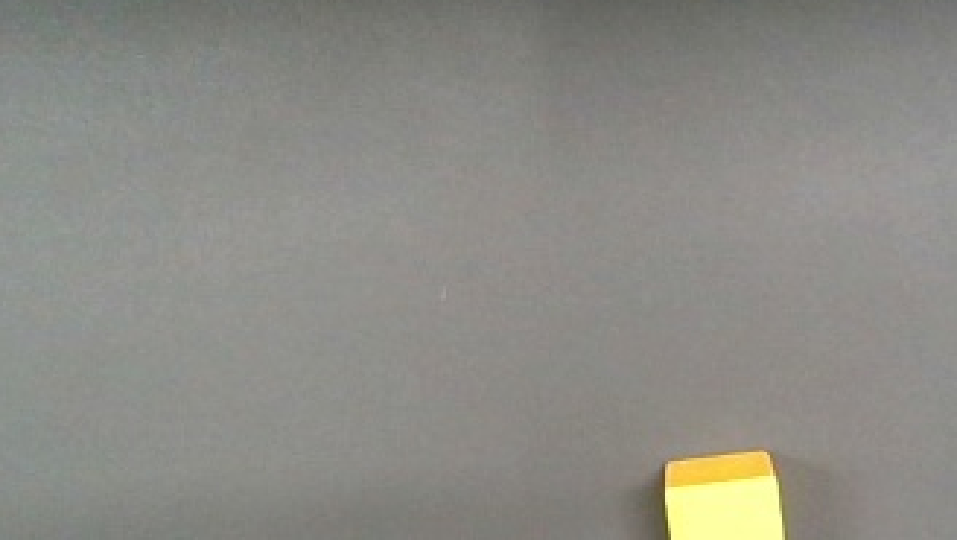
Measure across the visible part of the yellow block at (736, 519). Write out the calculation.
True size: about 5.1 cm
Endpoints: (668, 528), (781, 514)
Apparent size = sqrt((781 - 668)^2 + (528 - 514)^2) = 114 px
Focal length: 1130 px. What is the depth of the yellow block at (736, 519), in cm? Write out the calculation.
Depth = focal length * true size / apparent size = 1130 * 5.1 / 114 = 50.6 cm
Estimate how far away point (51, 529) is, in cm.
56.2
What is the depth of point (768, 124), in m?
0.526
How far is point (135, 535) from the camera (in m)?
0.561
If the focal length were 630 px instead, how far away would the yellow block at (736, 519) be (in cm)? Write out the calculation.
Depth = focal length * true size / apparent size = 630 * 5.1 / 114 = 28.2 cm
